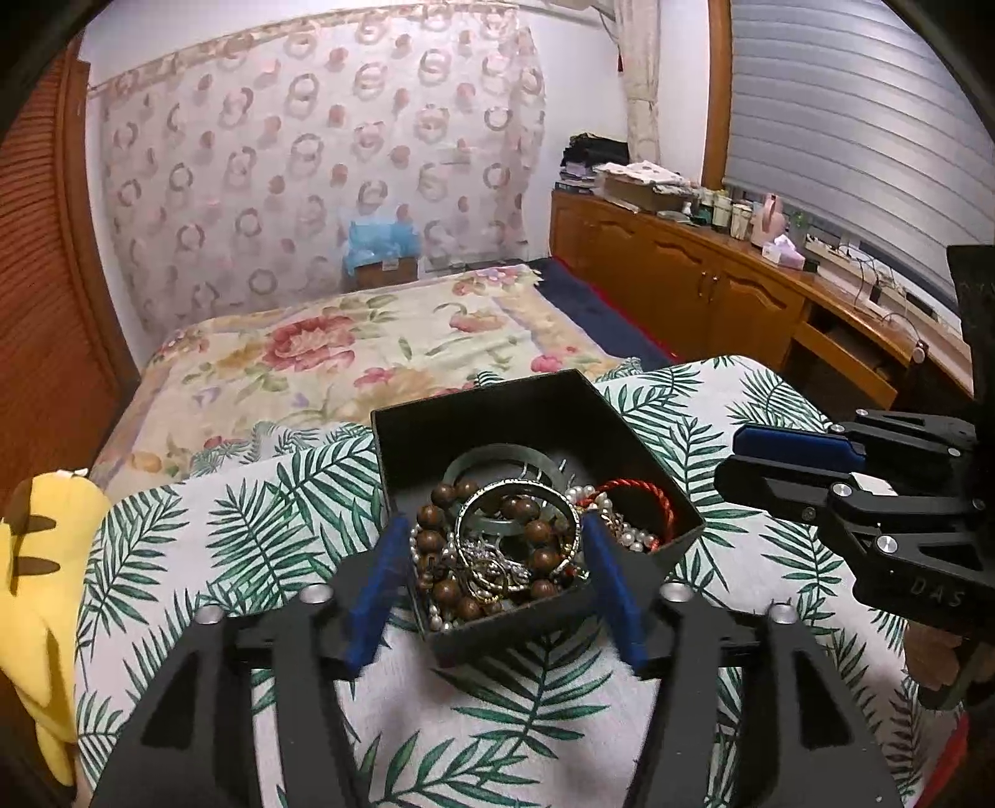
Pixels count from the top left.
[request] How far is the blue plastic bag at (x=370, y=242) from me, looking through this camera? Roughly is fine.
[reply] Somewhere near 1671 millimetres.
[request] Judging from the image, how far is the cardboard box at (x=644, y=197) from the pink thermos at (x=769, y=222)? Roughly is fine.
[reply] I'd say 558 millimetres.
